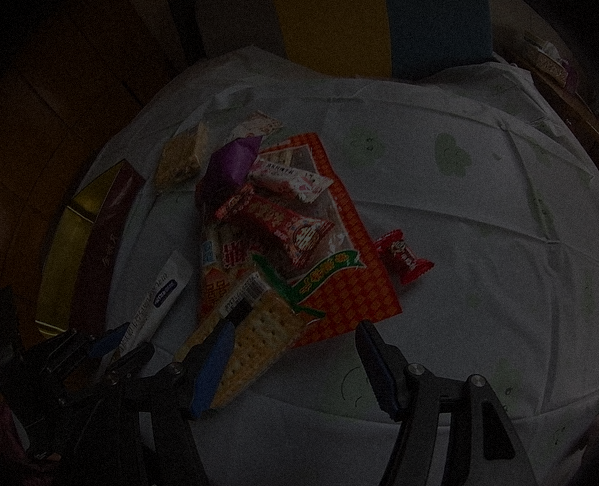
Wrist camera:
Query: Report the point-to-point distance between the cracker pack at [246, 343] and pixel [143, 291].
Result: Looks like 0.150 m.
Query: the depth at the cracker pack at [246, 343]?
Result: That's 0.125 m.
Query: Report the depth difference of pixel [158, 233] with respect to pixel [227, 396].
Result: 0.100 m more distance.
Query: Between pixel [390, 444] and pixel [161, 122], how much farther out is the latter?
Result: Around 0.262 m deeper.
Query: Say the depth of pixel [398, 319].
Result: 0.143 m or so.
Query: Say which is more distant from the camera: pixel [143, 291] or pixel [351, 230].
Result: That's pixel [143, 291].
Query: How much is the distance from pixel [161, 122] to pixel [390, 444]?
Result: Roughly 0.613 m.
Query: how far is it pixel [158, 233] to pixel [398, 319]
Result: Roughly 0.247 m.
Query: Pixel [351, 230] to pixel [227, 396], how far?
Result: It comes to 0.139 m.
